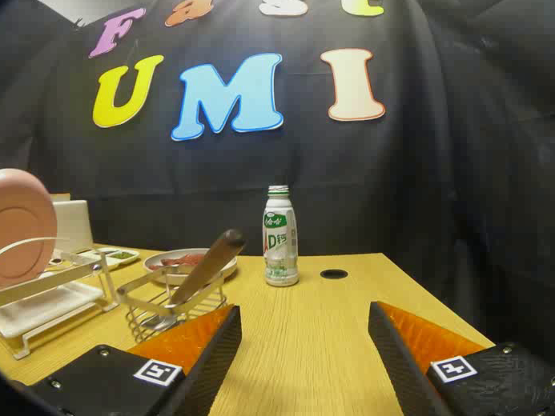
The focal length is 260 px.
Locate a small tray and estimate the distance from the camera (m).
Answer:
(114, 255), 0.532 m

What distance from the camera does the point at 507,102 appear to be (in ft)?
1.229

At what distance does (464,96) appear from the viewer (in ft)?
1.664

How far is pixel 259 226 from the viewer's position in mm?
672

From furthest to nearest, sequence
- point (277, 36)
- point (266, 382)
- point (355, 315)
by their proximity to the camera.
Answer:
point (277, 36), point (355, 315), point (266, 382)

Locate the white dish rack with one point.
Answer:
[28, 298]

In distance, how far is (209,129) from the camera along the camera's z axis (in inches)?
27.31

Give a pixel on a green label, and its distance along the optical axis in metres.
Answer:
[280, 236], 0.417 metres

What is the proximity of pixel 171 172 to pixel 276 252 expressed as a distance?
458mm

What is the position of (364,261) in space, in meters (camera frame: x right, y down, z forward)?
(0.191, 0.136, 0.547)

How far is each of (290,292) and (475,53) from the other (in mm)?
810

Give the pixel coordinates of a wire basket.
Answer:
[172, 310]

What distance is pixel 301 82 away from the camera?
2.195 ft

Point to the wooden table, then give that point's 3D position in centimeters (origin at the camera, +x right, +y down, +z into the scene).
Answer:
[300,370], at (1.4, 15.6, 17.9)

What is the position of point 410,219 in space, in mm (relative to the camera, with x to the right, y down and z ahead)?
(352, 37, 636)

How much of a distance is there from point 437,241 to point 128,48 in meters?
1.348

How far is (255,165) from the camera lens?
2.230 feet

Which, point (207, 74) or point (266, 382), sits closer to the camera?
point (266, 382)

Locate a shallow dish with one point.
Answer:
[188,264]

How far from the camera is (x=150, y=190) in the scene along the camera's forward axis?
70.3 centimetres

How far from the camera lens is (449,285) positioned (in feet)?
1.858

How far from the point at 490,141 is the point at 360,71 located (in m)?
0.435

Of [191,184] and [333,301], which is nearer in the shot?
[333,301]
